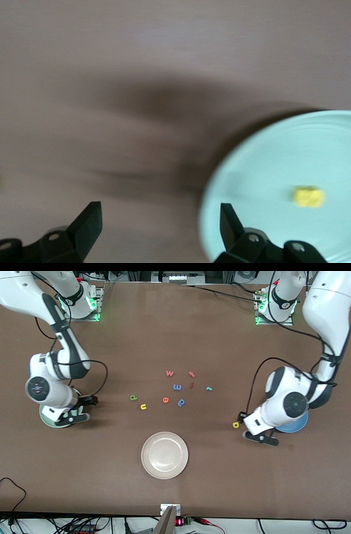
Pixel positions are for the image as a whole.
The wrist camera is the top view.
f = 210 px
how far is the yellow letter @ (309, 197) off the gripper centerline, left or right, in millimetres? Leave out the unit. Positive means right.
136
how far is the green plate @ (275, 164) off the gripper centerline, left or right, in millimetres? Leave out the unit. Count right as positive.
101
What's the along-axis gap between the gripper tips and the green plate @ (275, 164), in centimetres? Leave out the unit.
3.2
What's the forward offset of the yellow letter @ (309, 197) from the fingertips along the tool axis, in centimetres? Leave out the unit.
3.2
